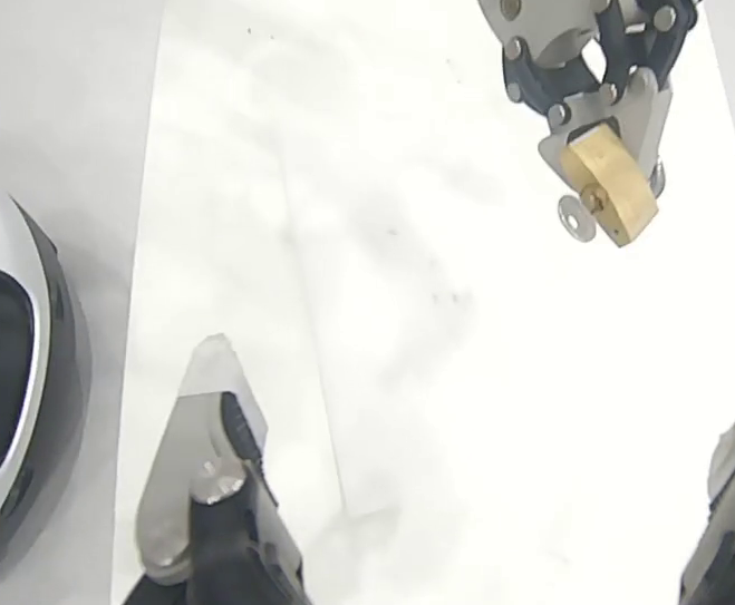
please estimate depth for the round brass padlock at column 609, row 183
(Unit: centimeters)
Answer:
20.3
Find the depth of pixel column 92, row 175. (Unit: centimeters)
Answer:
117.0
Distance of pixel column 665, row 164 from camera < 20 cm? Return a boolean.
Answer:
false
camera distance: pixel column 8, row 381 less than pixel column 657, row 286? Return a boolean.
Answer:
false
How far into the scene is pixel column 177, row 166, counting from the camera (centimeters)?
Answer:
43.2
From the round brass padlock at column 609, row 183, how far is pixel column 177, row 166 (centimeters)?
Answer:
33.6
